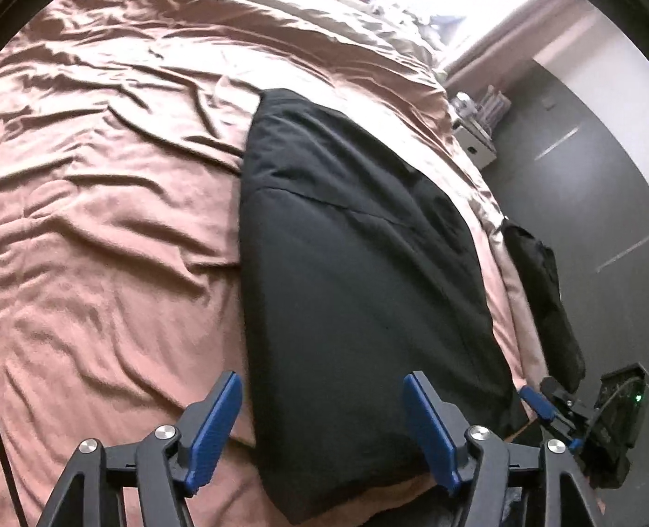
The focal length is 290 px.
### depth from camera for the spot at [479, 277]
Approximately 28.8 centimeters.

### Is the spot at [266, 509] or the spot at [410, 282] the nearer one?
Pretty sure it's the spot at [266, 509].

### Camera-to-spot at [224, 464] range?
About 13.9 centimeters from the camera.

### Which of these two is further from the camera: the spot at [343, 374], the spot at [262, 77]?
The spot at [262, 77] is the farther one.

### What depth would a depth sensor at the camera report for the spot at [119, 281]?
Close to 16.3 centimeters.

